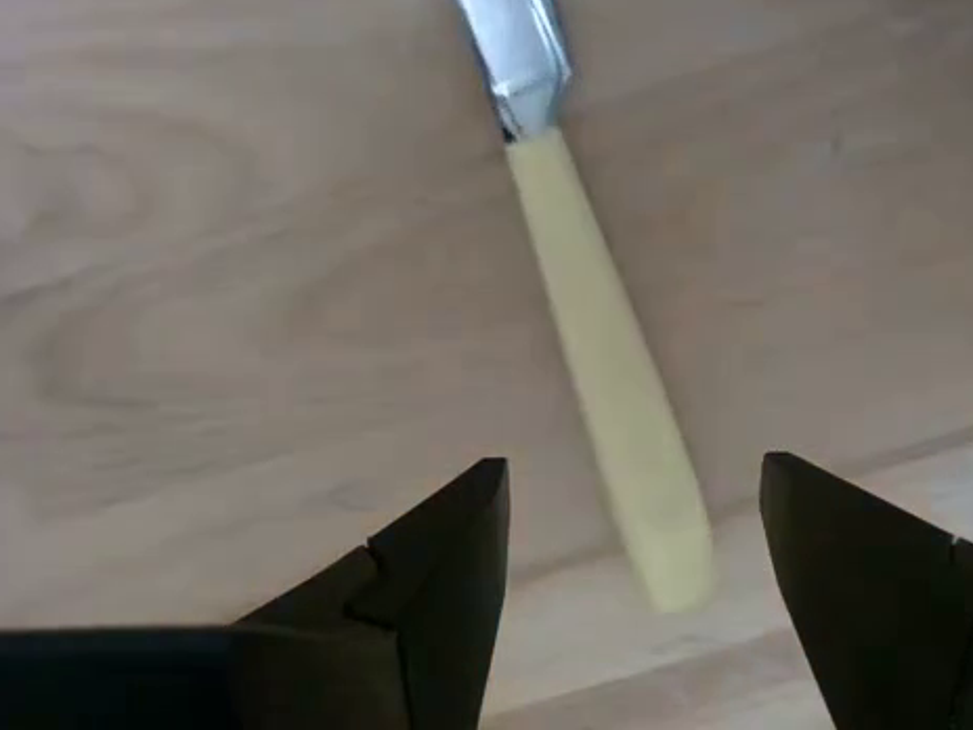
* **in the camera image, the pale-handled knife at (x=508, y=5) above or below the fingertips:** above
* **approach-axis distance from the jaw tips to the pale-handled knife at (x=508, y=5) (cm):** 2.7
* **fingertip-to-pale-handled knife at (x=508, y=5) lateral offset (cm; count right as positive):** -2.0
